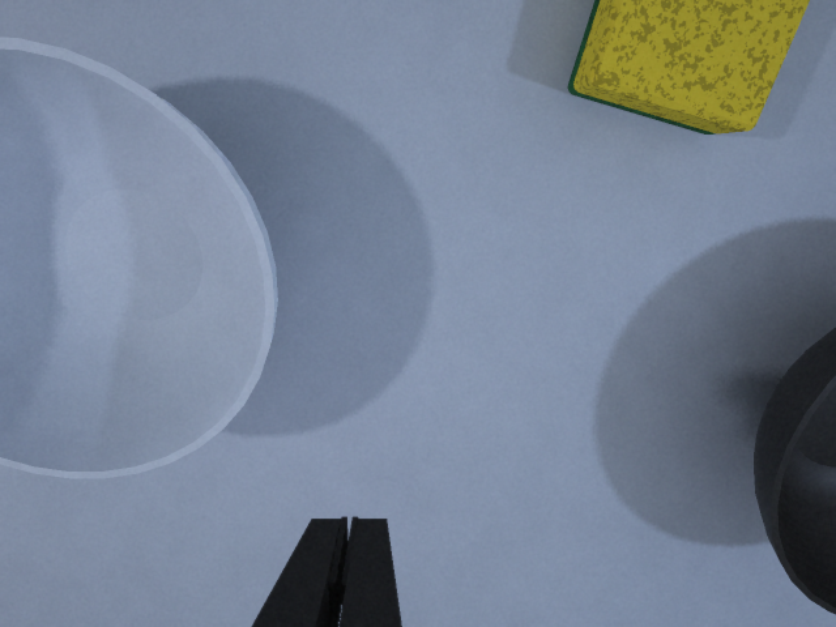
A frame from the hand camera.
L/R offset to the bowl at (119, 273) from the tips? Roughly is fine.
12 cm to the left.

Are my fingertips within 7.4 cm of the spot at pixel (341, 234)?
No.

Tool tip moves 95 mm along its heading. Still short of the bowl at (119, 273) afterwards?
Yes.

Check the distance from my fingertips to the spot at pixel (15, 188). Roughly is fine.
Approximately 20 cm.

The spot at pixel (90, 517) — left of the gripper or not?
Yes.

